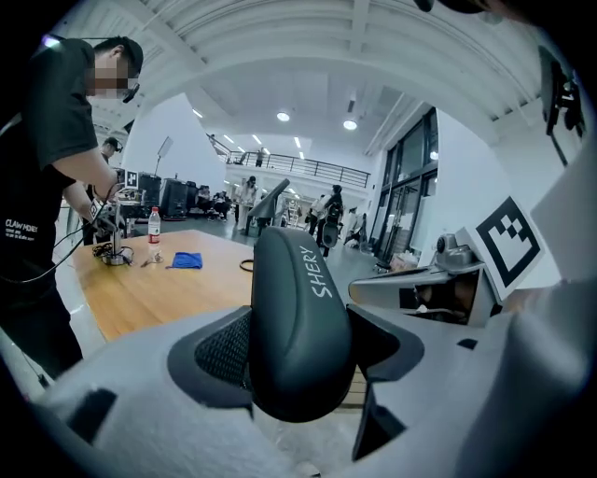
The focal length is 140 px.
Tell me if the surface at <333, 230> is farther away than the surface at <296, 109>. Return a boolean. False
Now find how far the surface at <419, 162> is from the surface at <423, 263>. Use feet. Somewhere around 9.4 ft.
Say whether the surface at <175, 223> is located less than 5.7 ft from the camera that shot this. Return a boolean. False
